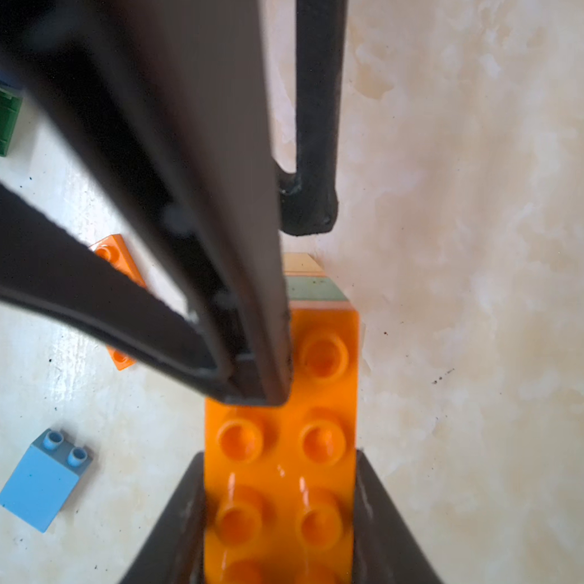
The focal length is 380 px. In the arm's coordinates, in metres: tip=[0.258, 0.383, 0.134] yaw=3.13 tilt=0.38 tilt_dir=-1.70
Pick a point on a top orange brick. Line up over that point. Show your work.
Top orange brick: pixel (281, 488)
Where the gripper would land: (276, 474)
Offset right in the picture ≈ 0.000 m
Offset up in the picture ≈ 0.012 m (as if seen from straight overhead; perspective puts the point's pixel below the landing spot)
Picture right, in the arm's axes = (cos(yaw), sin(yaw)) = (cos(3.13), sin(3.13)) = (-1.000, 0.012)
Picture up, in the arm's axes = (-sin(yaw), cos(yaw)) = (-0.012, -1.000)
Move = offset right × picture right + offset up × picture up = 0.000 × (-1.000, 0.012) + 0.012 × (-0.012, -1.000) = (0.000, -0.012) m
Target = tip + move = (0.258, 0.383) + (0.000, -0.012) = (0.258, 0.371) m
Distance to move = √(0.000² + (-0.012)²) = 0.012 m
Lined up already (within 0.02 m)? 0.012 < 0.02, so yes
